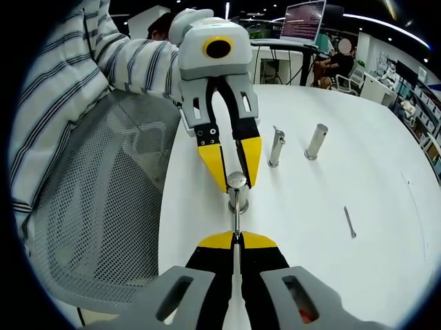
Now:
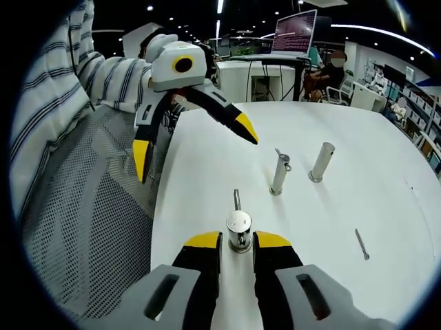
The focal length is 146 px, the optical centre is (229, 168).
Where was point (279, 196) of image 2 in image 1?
[276, 168]
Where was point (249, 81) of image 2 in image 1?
[257, 63]
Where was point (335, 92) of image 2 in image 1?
[345, 80]
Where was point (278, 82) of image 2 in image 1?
[287, 66]
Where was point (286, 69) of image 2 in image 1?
[296, 53]
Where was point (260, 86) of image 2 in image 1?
[269, 69]
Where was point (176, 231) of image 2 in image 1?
[183, 195]
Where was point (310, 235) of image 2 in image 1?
[301, 205]
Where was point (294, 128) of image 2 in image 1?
[296, 110]
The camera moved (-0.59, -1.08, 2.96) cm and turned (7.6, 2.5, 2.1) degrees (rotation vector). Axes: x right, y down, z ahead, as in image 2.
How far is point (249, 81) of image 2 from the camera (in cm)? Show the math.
Same point in image 1: (257, 63)
Lens distortion: too large to triangulate
Depth by eye ≈ 167.8 cm
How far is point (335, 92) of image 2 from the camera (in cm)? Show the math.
Same point in image 1: (345, 80)
Lens distortion: too large to triangulate
Depth by eye ≈ 150.6 cm
